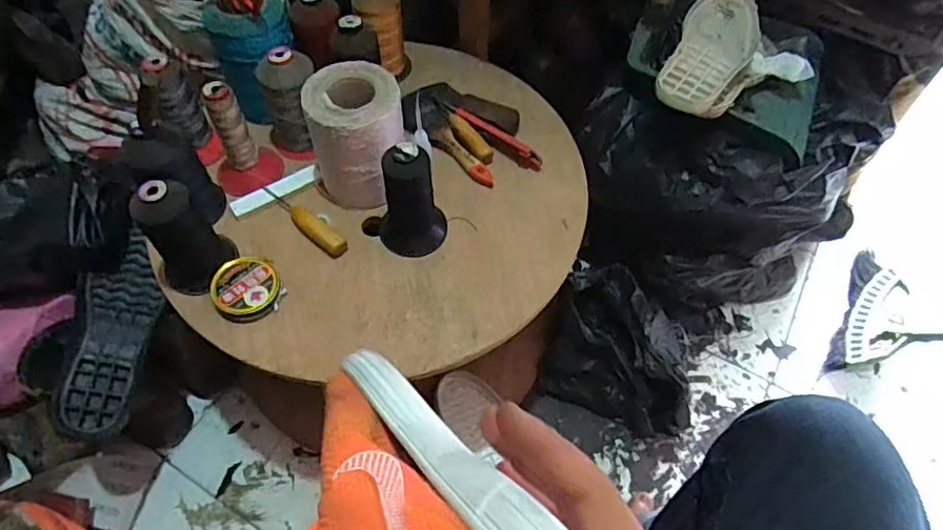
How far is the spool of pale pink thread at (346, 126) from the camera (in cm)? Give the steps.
Endpoints: (352, 60), (352, 208)
Actual size: about 17.3 cm
Size in pixels = 208 - 60 = 148 px
Focal length: about 600 px
Depth = focal length * actual size / size in pixels = 600 * 17.3 / 148 = 70.1 cm
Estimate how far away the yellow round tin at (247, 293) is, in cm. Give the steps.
Endpoints: (209, 290), (285, 290)
Actual size: about 8.4 cm
Size in pixels = 285 - 209 = 76 px
Depth = focal length * actual size / size in pixels = 600 * 8.4 / 76 = 66.3 cm
